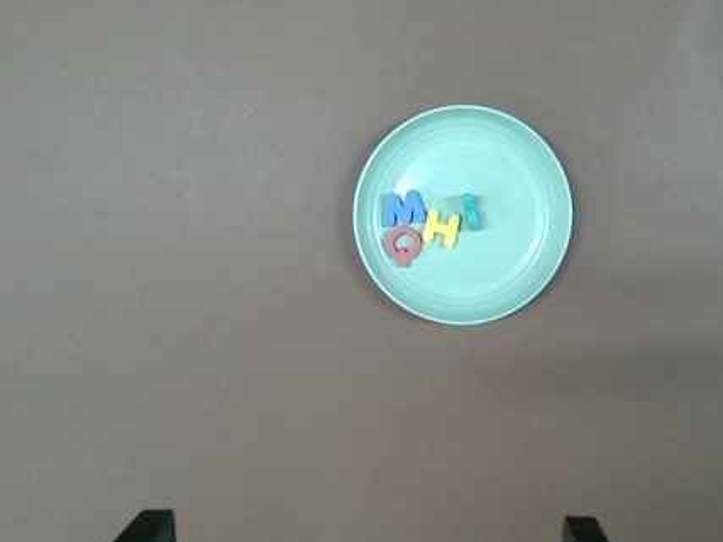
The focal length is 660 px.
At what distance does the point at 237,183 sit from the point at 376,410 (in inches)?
10.20

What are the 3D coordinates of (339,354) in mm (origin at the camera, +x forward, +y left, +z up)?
(649, 21, -83)

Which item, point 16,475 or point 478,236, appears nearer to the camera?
point 478,236

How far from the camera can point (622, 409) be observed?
627 millimetres

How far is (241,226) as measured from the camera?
64.7cm

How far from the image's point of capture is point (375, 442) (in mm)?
654

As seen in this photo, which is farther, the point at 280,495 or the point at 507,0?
the point at 280,495

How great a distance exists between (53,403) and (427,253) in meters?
0.408

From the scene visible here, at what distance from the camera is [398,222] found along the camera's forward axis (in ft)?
2.041

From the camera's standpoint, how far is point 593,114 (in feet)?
1.985

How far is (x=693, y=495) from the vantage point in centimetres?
62.8

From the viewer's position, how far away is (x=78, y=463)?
685 millimetres

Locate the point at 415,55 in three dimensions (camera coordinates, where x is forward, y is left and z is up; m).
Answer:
(0.617, -0.051, 0.200)

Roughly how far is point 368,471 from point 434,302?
188 millimetres

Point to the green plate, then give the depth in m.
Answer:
(461, 217), 0.619 m

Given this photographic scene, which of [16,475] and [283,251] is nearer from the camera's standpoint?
[283,251]

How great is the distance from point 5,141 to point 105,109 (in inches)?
4.07

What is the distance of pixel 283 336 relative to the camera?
0.653m
